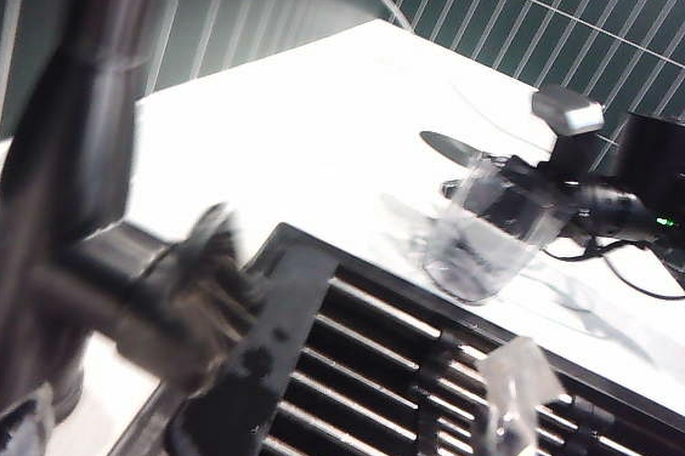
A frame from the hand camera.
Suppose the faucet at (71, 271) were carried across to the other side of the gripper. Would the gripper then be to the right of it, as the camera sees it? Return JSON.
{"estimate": "no"}
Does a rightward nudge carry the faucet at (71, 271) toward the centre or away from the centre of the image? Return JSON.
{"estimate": "toward the centre"}
